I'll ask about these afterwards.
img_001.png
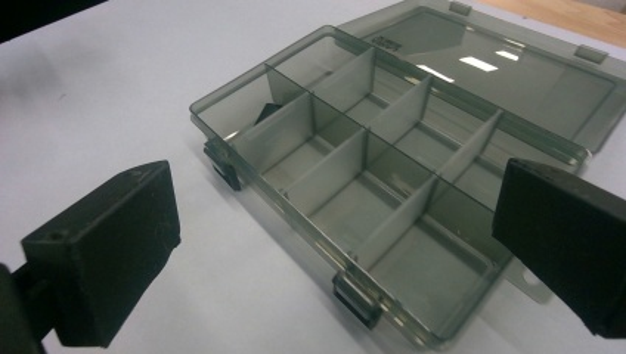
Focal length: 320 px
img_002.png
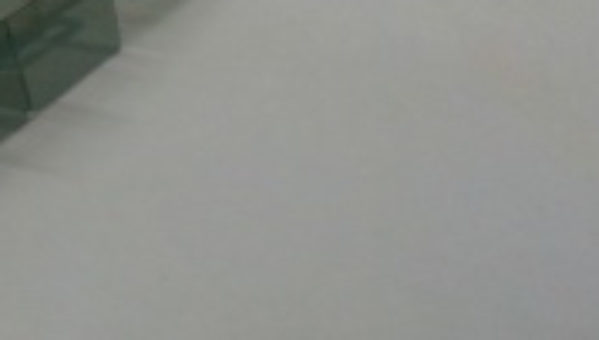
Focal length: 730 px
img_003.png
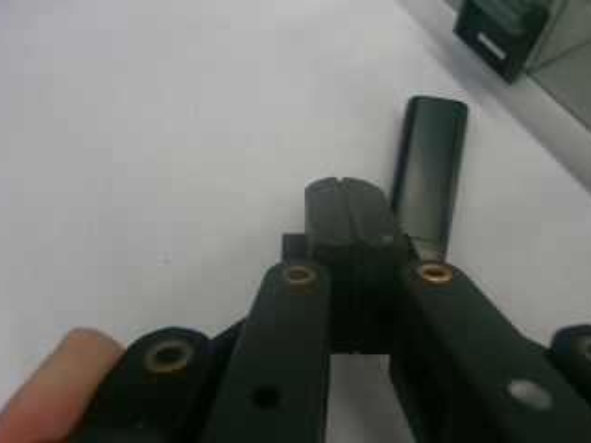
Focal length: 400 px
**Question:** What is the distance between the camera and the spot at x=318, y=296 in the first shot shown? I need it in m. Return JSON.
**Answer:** {"estimate_m": 0.173}

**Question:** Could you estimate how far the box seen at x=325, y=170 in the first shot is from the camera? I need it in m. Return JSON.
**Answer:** {"estimate_m": 0.179}

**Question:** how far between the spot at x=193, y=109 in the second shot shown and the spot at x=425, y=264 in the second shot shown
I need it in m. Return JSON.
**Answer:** {"estimate_m": 0.118}

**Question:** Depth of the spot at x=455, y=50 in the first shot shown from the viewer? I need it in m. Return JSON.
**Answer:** {"estimate_m": 0.279}

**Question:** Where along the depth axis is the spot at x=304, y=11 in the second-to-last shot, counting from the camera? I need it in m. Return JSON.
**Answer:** {"estimate_m": 0.346}

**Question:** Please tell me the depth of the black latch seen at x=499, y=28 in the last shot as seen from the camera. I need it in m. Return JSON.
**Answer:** {"estimate_m": 0.112}

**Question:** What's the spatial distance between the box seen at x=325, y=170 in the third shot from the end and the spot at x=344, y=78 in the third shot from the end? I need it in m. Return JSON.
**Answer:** {"estimate_m": 0.081}

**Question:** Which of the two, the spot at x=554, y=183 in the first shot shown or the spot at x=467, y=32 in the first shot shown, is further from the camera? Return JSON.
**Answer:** {"estimate": "spot at x=467, y=32 in the first shot shown"}

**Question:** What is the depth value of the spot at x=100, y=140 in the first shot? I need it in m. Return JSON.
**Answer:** {"estimate_m": 0.257}

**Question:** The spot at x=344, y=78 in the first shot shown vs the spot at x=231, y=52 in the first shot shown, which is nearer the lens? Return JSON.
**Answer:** {"estimate": "spot at x=344, y=78 in the first shot shown"}

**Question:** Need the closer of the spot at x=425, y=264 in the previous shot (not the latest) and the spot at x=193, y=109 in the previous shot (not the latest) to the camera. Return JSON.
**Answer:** {"estimate": "spot at x=425, y=264 in the previous shot (not the latest)"}

